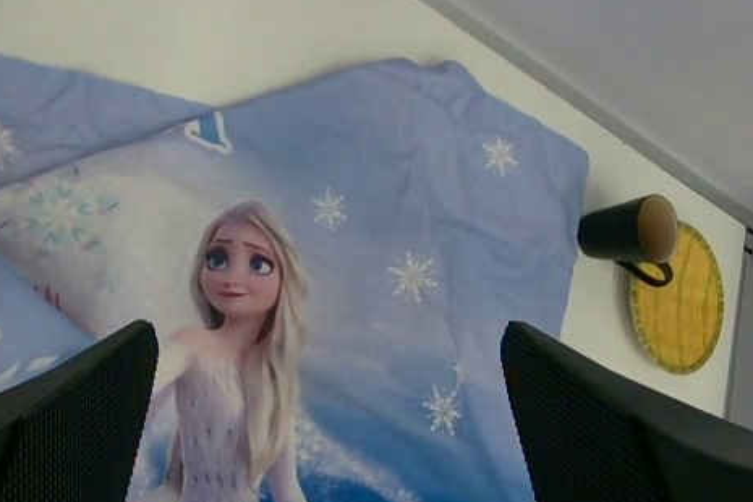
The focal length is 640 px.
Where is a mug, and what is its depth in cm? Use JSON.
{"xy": [627, 230], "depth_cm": 62.2}
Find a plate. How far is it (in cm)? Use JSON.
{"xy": [680, 300], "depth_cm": 75.3}
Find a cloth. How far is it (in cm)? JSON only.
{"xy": [357, 303], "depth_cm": 51.5}
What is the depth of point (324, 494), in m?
0.492
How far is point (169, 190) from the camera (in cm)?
43.7
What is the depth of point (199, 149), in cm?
45.4
